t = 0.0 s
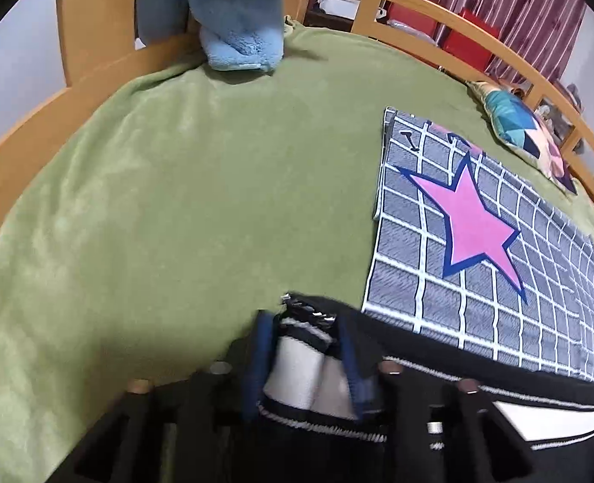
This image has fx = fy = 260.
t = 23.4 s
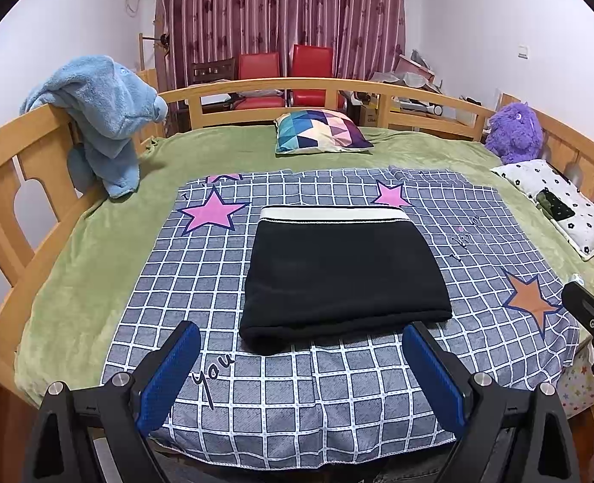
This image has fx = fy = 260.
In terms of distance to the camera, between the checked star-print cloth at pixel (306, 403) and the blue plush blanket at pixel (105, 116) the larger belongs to the blue plush blanket.
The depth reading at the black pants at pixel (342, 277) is 0.406 m.
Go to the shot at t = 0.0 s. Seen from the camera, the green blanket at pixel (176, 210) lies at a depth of 0.175 m.
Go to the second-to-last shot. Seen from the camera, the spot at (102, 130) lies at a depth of 0.203 m.
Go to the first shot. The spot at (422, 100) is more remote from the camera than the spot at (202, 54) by 0.127 m.
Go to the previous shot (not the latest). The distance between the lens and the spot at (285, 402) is 0.087 m.
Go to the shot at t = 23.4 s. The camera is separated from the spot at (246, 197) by 0.686 m.
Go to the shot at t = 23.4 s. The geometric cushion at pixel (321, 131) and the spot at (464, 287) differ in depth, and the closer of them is the spot at (464, 287).
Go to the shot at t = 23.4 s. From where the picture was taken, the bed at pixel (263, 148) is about 0.976 m away.
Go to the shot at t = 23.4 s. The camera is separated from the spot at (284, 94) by 1.879 m.
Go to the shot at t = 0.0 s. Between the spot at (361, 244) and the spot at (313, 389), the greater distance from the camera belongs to the spot at (361, 244).
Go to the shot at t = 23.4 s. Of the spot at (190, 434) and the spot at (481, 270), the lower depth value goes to the spot at (190, 434).
